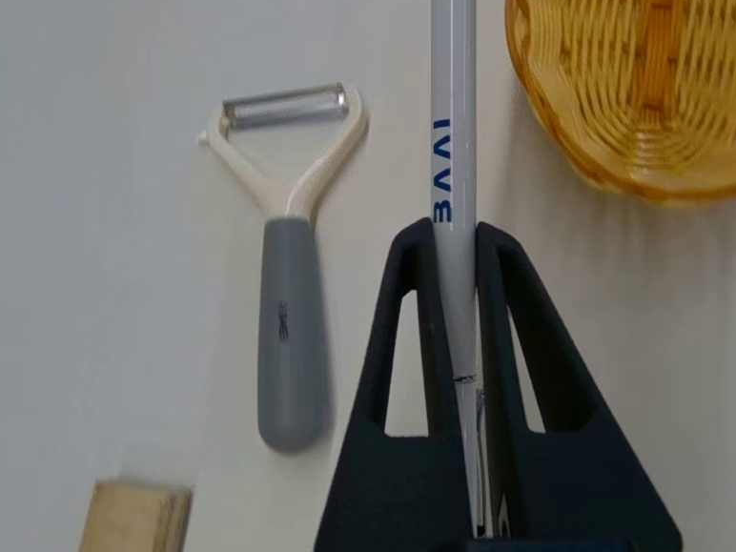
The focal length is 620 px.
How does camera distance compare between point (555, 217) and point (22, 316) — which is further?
point (22, 316)

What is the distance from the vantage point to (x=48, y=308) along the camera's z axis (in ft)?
0.880

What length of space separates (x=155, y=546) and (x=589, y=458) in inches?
7.63

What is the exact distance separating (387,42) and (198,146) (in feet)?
0.309

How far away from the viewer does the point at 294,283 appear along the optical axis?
233mm

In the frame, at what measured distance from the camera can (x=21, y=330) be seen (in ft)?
0.879

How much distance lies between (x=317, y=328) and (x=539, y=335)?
143 millimetres

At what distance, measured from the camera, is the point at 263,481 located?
234mm

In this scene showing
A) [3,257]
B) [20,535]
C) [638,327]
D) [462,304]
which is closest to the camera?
[462,304]

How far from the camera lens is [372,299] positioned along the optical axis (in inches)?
9.55

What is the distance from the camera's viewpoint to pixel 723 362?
0.700ft

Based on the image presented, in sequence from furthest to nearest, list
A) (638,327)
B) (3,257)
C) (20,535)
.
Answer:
(3,257) > (20,535) > (638,327)

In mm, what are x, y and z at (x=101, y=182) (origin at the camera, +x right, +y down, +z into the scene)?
(-116, -41, 278)

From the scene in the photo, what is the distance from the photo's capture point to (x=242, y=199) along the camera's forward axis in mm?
263

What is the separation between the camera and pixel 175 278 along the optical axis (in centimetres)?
26.1

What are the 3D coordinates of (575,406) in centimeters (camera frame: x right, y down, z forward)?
(3.0, 1.9, 8.7)

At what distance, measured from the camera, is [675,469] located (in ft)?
0.685

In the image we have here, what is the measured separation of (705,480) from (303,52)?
9.26 inches

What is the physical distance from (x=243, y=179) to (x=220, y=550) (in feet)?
0.474

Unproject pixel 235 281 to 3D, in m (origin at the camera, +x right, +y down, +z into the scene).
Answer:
(-0.054, 0.002, 0.256)

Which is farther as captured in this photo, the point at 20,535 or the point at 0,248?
the point at 0,248

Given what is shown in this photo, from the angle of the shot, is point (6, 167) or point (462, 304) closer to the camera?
point (462, 304)

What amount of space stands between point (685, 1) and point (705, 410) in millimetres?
160
